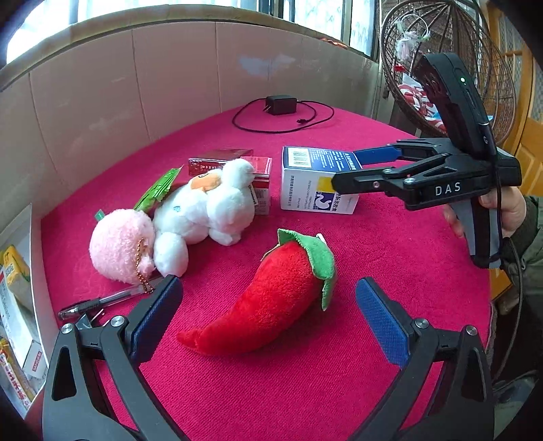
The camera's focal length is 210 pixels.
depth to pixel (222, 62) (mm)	378
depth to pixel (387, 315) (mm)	74
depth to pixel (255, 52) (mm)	428
